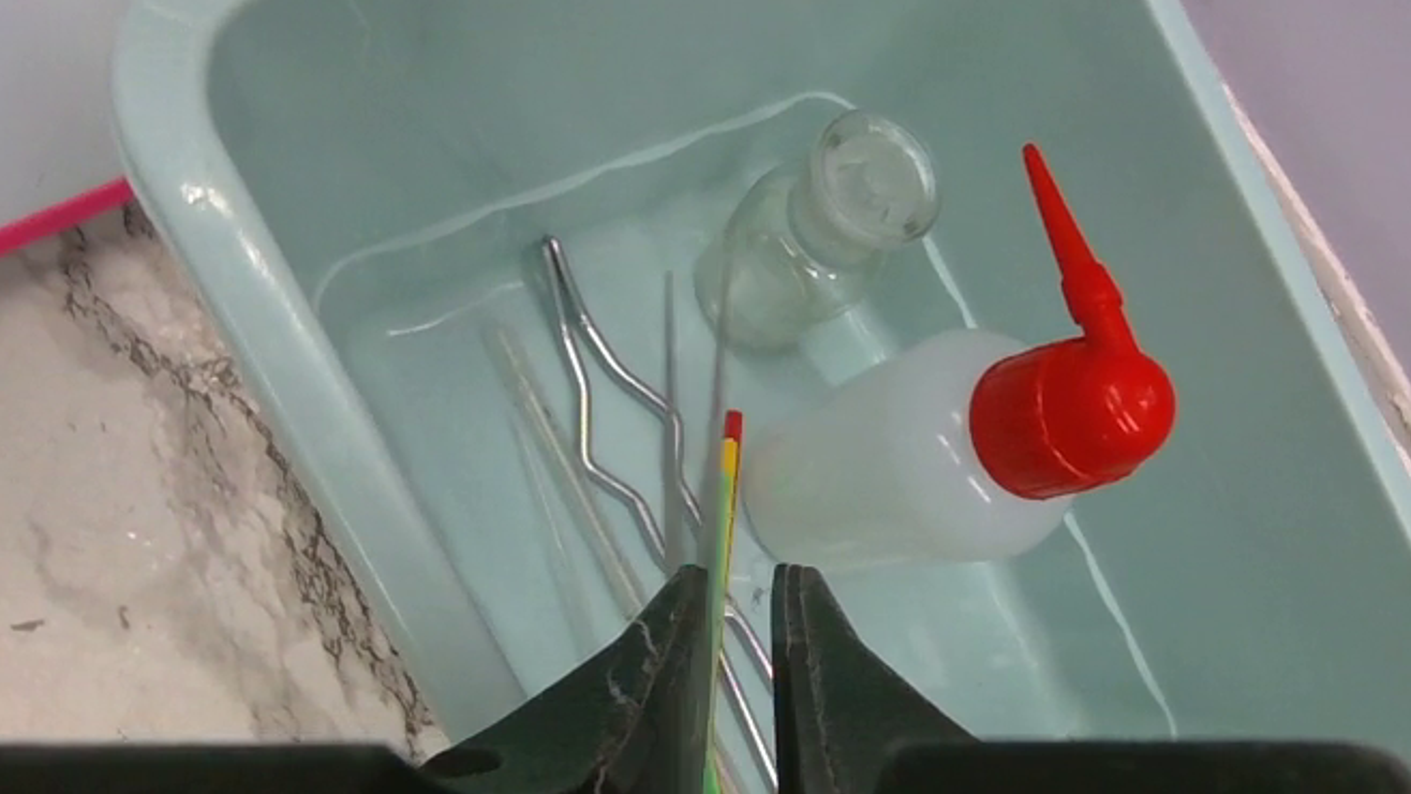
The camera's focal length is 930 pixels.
Does a push to the left in the image carry the lid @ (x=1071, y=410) toward or away from the bottle @ (x=839, y=207)?
=> toward
Which edge should a side-to-side scan start from, right or left, if the bottle @ (x=839, y=207) is meant to come ahead of the lid?
=> left
